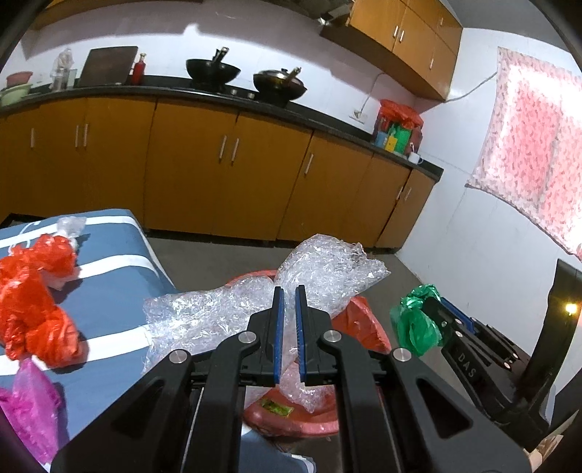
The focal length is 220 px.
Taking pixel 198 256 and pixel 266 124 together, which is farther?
pixel 198 256

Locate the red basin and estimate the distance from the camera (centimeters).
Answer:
(359, 327), 35.9 centimeters

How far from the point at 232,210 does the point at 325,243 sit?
1036mm

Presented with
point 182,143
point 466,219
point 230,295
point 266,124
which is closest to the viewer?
point 230,295

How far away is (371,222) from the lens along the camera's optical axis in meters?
1.499

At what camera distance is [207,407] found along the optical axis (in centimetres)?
4.4

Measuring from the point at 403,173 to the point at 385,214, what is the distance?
317 millimetres

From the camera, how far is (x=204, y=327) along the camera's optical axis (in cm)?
11.8

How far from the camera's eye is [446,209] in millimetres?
1415

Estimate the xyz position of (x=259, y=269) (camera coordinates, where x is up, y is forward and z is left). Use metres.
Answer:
(-0.170, 1.169, 0.168)

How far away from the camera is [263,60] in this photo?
1.163 m

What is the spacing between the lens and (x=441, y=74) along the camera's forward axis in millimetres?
1166

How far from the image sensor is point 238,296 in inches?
5.10

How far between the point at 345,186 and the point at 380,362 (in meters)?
1.276

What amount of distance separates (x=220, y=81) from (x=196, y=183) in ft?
1.881

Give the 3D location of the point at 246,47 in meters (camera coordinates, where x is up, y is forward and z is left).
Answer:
(1.251, 1.068, 0.297)

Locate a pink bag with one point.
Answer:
(26, 404)

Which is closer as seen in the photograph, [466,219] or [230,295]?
[230,295]

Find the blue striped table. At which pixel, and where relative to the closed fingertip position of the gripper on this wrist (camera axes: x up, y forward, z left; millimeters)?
[120, 262], offset (-4, 131, 253)

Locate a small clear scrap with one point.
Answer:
[71,226]

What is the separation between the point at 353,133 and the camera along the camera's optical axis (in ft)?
5.433
